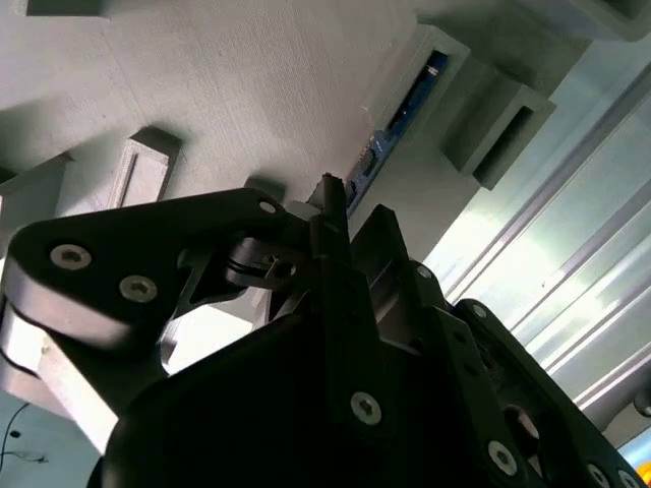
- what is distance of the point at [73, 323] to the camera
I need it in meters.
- About 0.068 metres from the camera.
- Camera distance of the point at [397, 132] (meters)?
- Looks like 0.137 metres.
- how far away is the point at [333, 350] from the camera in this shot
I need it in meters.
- 0.075 metres.
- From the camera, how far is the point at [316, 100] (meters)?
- 0.155 metres or so.
